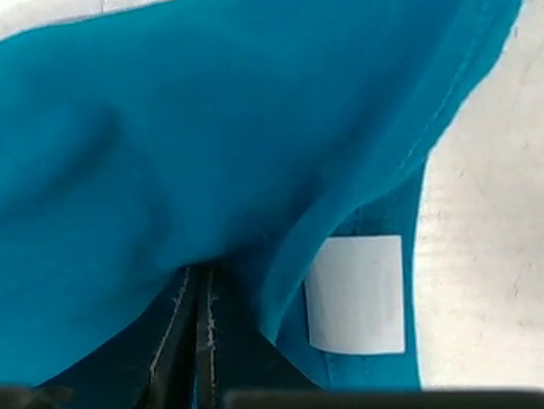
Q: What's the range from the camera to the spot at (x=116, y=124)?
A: 5.1 inches
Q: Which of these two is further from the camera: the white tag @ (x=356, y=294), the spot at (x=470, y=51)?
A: the white tag @ (x=356, y=294)
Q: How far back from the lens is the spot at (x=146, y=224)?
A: 5.4 inches
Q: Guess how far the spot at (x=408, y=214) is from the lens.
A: 5.5 inches
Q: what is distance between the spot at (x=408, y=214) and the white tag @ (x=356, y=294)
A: 0.9 inches
